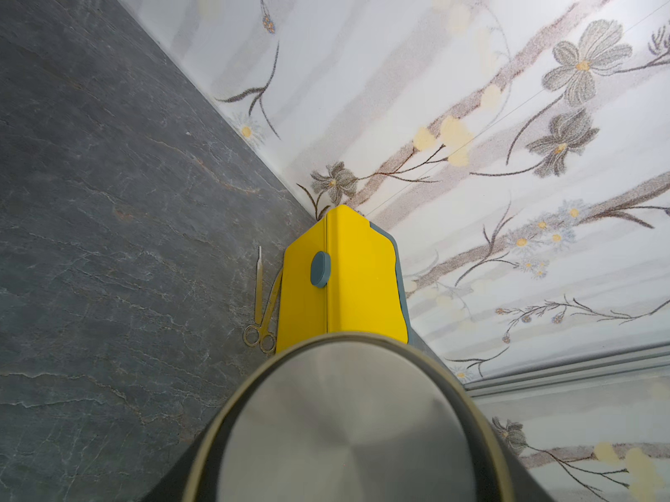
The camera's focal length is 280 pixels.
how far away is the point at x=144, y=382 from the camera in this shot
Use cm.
29.8 cm, roughly.
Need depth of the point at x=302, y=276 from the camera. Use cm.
Close to 41.5 cm.
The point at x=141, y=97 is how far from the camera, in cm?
Roughly 40.6 cm.
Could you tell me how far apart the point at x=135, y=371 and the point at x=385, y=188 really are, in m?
Best guess: 0.463 m.
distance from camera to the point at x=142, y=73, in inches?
The point at x=142, y=73 sits about 16.6 in away.
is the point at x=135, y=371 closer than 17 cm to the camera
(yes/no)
no
